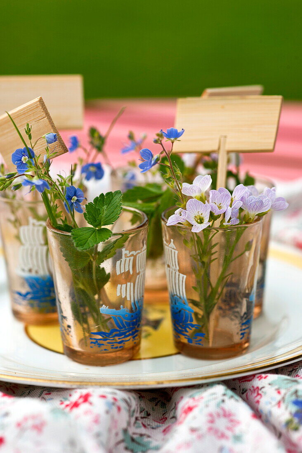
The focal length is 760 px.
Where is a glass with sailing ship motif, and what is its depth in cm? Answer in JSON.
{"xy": [101, 291], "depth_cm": 34.1}
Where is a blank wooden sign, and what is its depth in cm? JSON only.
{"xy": [228, 122], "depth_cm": 38.2}
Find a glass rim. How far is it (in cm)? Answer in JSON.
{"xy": [116, 232], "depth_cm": 33.3}
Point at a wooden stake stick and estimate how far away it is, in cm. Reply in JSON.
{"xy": [222, 162], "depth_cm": 38.0}
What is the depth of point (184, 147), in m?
0.384
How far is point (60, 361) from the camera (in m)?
0.362
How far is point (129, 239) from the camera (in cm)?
33.9
